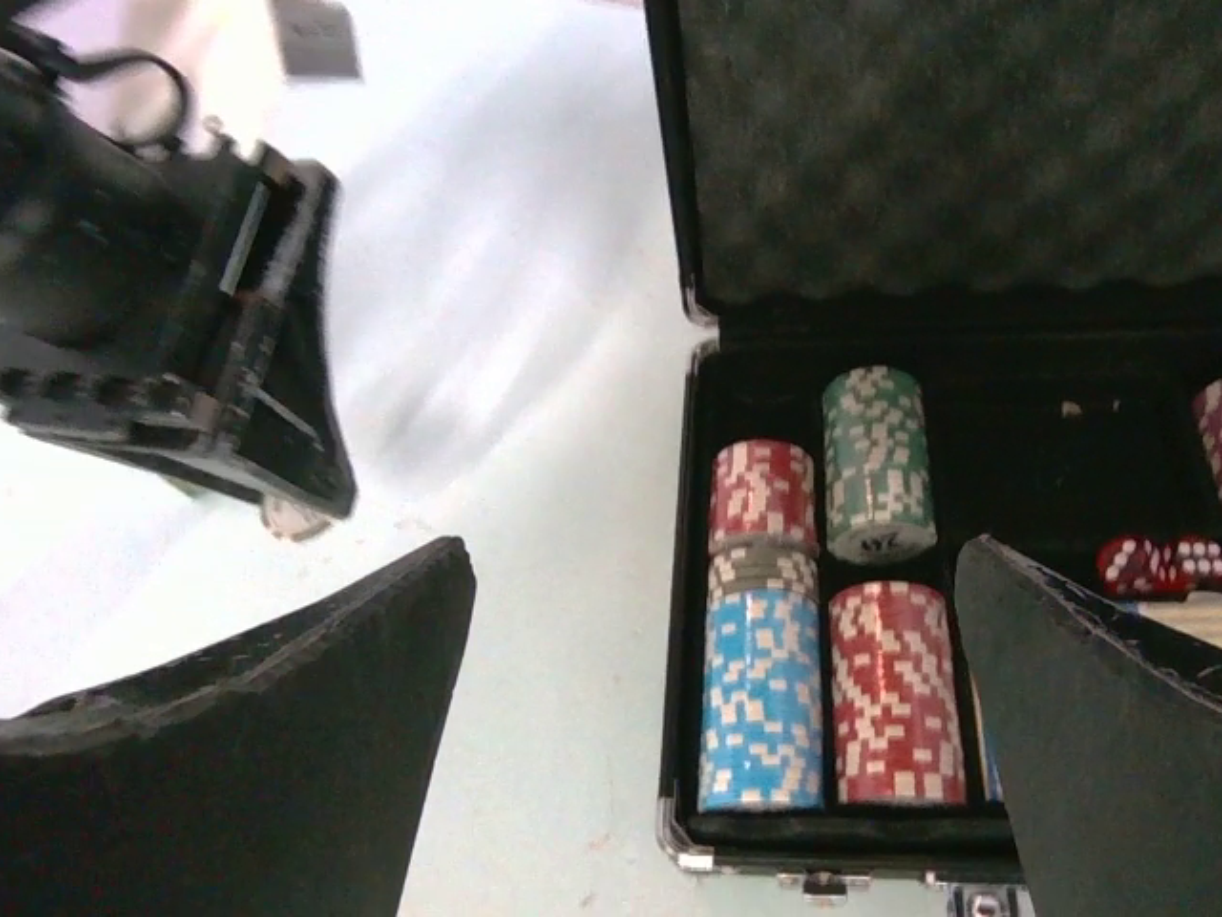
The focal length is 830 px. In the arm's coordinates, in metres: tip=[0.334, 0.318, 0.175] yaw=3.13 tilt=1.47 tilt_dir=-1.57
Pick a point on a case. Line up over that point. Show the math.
Case: pixel (1079, 205)
Spot straight below the gripper: (763, 739)
Error right in the picture ≈ 0.132 m
Error up in the picture ≈ 0.192 m
Picture right, in the arm's axes = (cos(yaw), sin(yaw)) = (cos(3.13), sin(3.13)) = (-1.000, 0.012)
Picture up, in the arm's axes = (-sin(yaw), cos(yaw)) = (-0.012, -1.000)
Move = error right · picture right + error up · picture up = 0.132 · (-1.000, 0.012) + 0.192 · (-0.012, -1.000) = (-0.134, -0.190) m
Goal = tip + move = (0.334, 0.318) + (-0.134, -0.190) = (0.200, 0.128) m
Length of the move = √((-0.134)² + (-0.190)²) = 0.232 m
Lined up already (within 0.02 m)? 0.232 ≥ 0.02, so no
